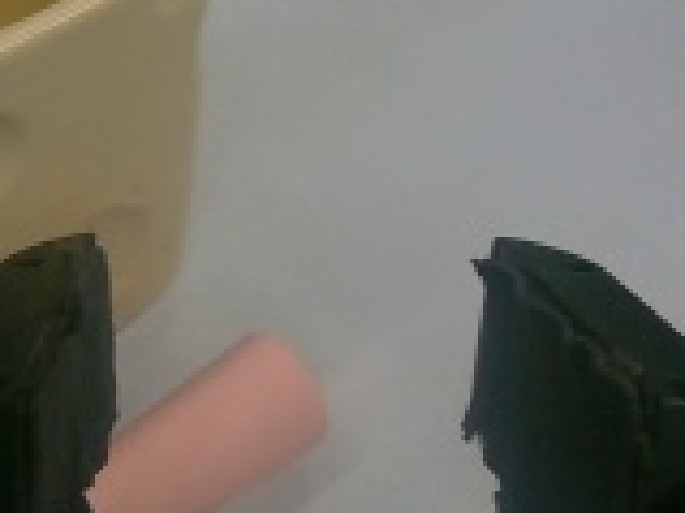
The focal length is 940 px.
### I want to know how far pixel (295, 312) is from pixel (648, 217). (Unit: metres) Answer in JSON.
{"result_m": 0.120}

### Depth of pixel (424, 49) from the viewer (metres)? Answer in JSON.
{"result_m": 0.335}

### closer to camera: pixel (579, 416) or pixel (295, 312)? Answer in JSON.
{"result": "pixel (579, 416)"}

